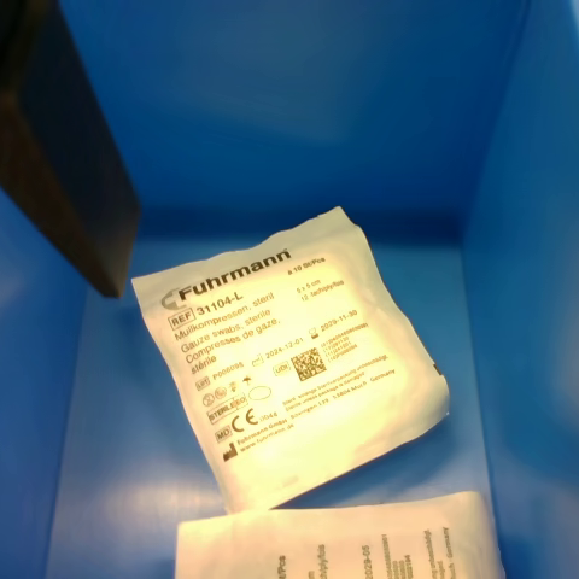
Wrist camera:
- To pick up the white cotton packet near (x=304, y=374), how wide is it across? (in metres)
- Roughly 0.073 metres.
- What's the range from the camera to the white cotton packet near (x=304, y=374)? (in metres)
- Roughly 0.221 metres.
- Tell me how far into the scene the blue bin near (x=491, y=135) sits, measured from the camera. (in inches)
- Roughly 9.0 inches.
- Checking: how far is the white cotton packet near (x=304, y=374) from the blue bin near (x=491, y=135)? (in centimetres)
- Roughly 9.2 centimetres.
